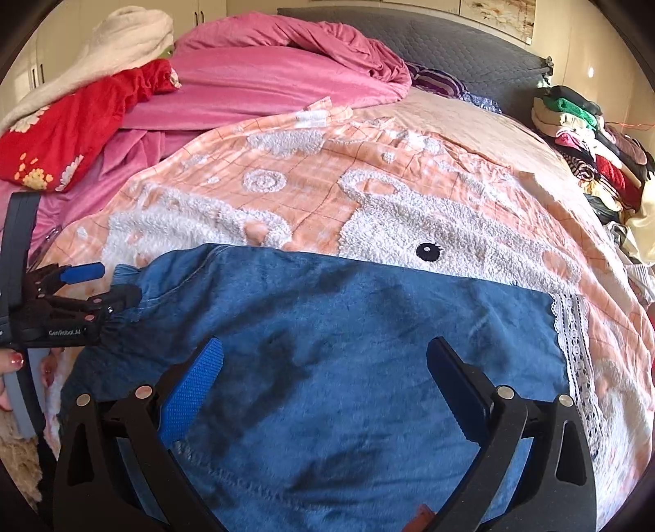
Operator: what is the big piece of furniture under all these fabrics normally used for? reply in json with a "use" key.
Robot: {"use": "sleeping or resting on"}
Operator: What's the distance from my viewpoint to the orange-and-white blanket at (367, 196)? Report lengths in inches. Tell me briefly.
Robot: 11.4in.
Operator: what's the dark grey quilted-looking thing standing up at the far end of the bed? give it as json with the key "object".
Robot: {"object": "headboard"}
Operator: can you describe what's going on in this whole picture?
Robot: a bed is covered with rumpled bedding and fabrics, with a piece of cloth spread out near the front. black gripper jaws reach in from the bottom, and part of another gripper device shows at the left with someone's fingers beside it. cupboards and a pile of folded clothes are around the bed.
